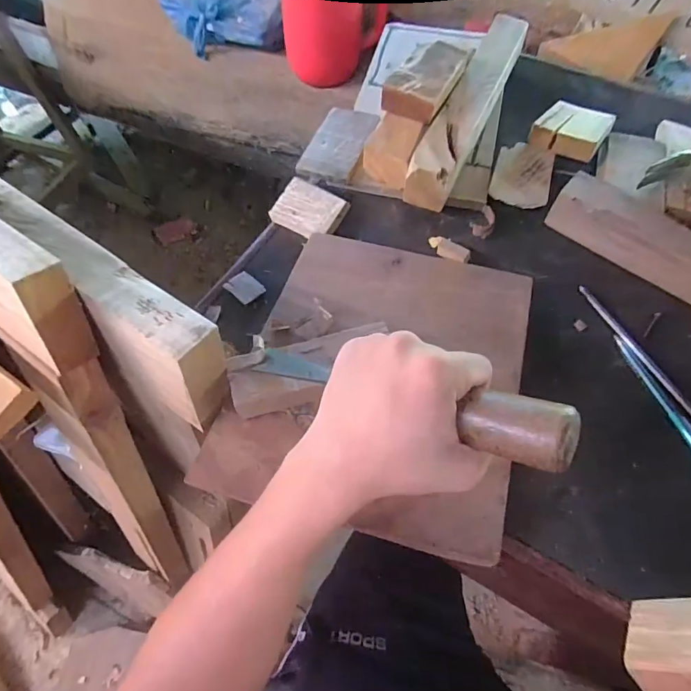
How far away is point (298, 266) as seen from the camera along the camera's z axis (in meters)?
0.426

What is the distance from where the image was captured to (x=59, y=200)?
1.472 meters

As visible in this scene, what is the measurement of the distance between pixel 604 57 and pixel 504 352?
521 mm

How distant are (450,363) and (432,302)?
19.3 cm

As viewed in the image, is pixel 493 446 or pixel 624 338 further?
pixel 624 338

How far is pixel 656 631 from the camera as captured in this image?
24.5 cm

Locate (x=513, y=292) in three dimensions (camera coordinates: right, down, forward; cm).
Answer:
(15.1, -4.7, 40.6)

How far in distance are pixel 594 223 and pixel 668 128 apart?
200 mm

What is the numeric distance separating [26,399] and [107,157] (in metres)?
1.425

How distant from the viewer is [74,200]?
148.9 cm

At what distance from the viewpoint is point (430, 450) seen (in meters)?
0.222

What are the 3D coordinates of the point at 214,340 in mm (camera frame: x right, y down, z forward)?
(-90, -3, 308)

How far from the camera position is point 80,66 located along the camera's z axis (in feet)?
3.548

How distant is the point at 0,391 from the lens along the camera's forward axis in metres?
0.336

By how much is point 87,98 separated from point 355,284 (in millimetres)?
1120

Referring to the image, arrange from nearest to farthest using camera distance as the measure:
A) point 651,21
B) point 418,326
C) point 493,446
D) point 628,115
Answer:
point 493,446 < point 418,326 < point 628,115 < point 651,21

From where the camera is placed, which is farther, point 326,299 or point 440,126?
point 440,126

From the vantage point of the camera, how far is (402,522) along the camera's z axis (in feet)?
1.038

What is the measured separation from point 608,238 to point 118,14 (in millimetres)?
1149

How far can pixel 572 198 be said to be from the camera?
44.0 centimetres

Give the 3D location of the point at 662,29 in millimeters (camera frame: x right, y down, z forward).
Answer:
(427, -425, 625)

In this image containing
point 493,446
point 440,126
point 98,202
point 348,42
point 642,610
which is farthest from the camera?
point 98,202

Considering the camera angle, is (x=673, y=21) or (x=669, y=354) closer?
(x=669, y=354)
